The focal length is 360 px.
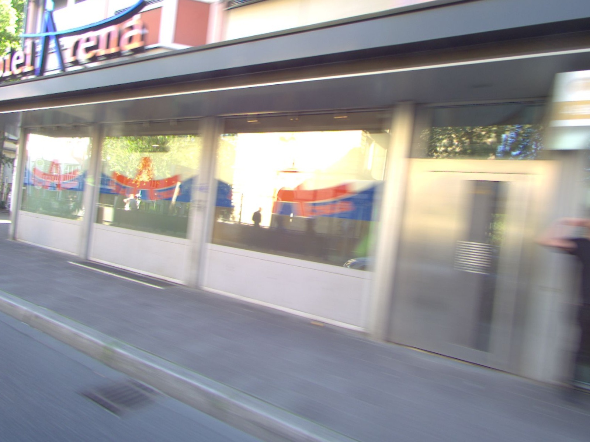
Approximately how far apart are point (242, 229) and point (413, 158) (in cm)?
376

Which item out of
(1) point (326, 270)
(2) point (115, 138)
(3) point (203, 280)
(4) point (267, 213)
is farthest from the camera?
(2) point (115, 138)

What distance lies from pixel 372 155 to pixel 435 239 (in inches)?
53.4

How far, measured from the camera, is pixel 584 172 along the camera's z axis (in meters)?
3.97

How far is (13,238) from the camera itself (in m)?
9.34

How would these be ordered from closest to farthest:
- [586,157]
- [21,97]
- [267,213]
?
1. [586,157]
2. [267,213]
3. [21,97]

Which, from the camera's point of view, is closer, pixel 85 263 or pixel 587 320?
pixel 587 320

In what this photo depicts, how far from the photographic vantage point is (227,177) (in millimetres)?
6207

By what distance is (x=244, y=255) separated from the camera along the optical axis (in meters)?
5.90

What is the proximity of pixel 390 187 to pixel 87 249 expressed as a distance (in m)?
6.61

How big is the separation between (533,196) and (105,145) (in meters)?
7.87

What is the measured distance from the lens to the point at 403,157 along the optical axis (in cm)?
471

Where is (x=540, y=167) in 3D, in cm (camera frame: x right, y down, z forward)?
(264, -55, 410)

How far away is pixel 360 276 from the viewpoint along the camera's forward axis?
5.00 m

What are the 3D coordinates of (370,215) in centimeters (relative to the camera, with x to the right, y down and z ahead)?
(102, -7, 503)

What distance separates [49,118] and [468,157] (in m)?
8.41

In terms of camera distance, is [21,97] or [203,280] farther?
[21,97]

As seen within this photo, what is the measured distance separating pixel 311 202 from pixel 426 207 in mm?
1613

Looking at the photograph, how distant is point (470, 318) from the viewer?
4.30 metres

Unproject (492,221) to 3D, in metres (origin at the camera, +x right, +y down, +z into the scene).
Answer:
(2.24, 0.01, 4.29)

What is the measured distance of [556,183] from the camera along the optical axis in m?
4.04

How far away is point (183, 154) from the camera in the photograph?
6.68m

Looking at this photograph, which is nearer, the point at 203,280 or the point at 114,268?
the point at 203,280
